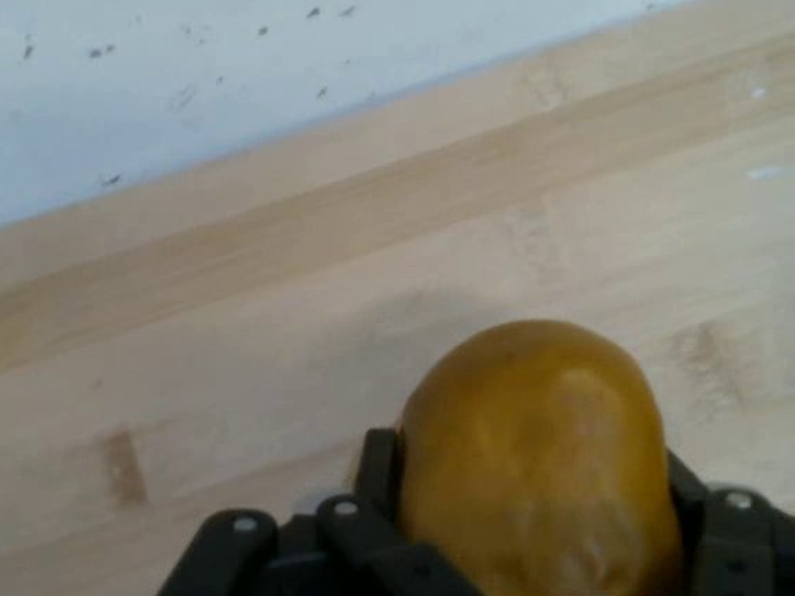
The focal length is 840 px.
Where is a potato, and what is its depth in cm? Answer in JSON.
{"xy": [539, 454], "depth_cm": 14.4}
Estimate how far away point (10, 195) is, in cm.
27.3
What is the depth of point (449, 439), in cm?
15.3
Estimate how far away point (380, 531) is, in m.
0.128
